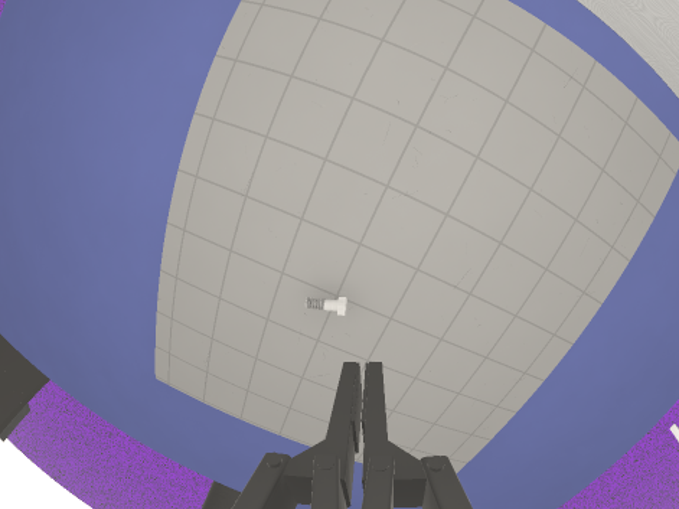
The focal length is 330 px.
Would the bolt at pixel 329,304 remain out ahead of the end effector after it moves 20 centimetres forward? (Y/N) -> N
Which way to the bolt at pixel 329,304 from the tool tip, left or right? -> left
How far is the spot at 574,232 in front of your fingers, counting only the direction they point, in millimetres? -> About 106 millimetres.
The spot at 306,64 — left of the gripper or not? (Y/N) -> Y
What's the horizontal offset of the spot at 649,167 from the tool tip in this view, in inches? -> Maybe 8.0 inches right.
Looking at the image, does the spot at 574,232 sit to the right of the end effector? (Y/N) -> Y
